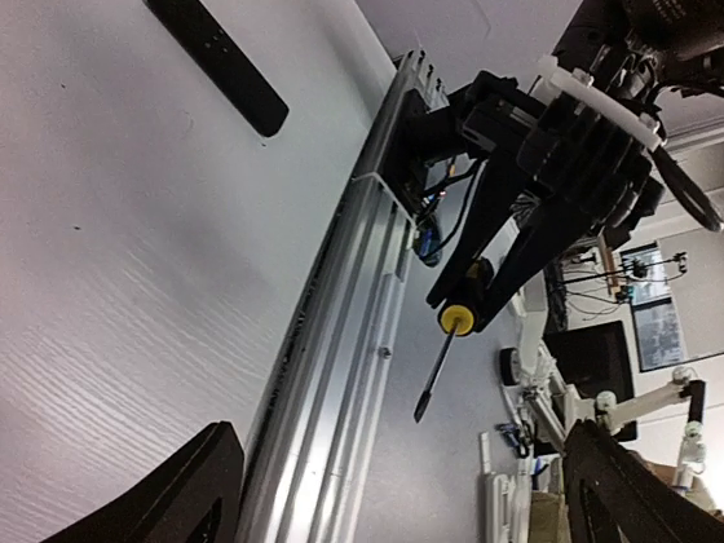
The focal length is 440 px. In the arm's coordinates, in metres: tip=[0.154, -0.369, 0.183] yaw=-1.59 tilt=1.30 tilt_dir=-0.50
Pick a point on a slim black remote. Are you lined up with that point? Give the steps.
Slim black remote: pixel (213, 36)
Spot straight below the gripper: (99, 429)
Gap right in the picture ≈ -0.022 m (as if seen from straight overhead; perspective puts the point's pixel right of the landing spot)
Gap up in the picture ≈ 0.272 m
Picture right, in the arm's axes = (cos(yaw), sin(yaw)) = (cos(-1.59), sin(-1.59)) = (-0.019, -1.000)
Picture up, in the arm's axes = (-sin(yaw), cos(yaw)) = (1.000, -0.019)
Move = gap right × picture right + gap up × picture up = -0.022 × (-0.019, -1.000) + 0.272 × (1.000, -0.019) = (0.272, 0.017) m
Goal = tip + move = (0.154, -0.369) + (0.272, 0.017) = (0.426, -0.352) m
Length of the move = √(0.272² + 0.017²) = 0.273 m
Lined up (within 0.02 m)? 0.273 ≥ 0.02, so no
